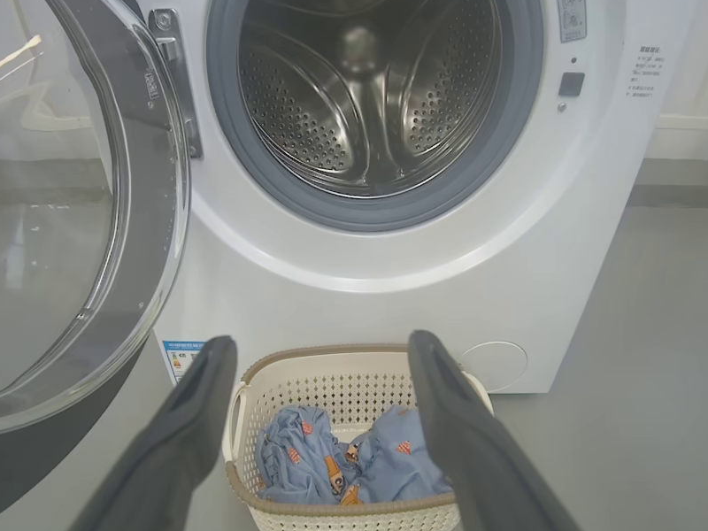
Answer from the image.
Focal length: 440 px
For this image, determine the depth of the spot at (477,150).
Approx. 483mm
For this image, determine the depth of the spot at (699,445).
Approx. 619mm
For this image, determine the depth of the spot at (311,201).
Approx. 503mm
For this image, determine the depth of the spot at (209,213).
Approx. 494mm
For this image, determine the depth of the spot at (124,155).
Approx. 336mm
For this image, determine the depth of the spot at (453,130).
Approx. 504mm
